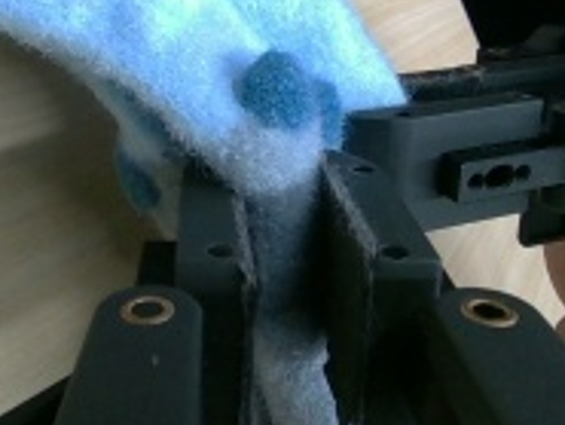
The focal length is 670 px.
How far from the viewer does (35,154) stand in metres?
0.123

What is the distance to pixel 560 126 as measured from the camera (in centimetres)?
13.4

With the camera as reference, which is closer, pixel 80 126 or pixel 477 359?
pixel 477 359

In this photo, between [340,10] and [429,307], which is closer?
[429,307]

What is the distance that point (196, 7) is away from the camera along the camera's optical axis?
0.091m

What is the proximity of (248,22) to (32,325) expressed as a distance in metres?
0.064

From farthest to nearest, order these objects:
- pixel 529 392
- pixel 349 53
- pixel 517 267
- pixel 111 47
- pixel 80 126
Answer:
pixel 517 267 → pixel 80 126 → pixel 349 53 → pixel 111 47 → pixel 529 392

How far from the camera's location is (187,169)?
9.7cm

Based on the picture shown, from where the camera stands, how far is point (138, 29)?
0.281 feet

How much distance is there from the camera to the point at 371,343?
0.078 metres

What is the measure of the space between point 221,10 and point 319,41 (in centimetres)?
2.1

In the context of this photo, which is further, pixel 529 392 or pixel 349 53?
pixel 349 53

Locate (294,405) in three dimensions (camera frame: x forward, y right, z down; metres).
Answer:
(0.094, 0.001, 0.026)

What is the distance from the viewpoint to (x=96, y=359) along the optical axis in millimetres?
60

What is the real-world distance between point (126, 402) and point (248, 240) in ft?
0.131

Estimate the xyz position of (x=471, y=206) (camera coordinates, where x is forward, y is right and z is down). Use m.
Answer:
(0.136, 0.037, -0.001)

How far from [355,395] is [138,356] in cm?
3.2

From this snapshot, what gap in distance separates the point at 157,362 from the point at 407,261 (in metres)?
0.029

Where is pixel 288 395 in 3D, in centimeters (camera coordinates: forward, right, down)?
(9.5, 0.1, 2.5)

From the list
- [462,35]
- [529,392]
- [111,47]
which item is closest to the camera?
[529,392]

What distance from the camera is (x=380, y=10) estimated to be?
29.4cm

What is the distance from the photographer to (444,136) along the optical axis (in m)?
0.111

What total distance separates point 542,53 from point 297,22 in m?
0.101
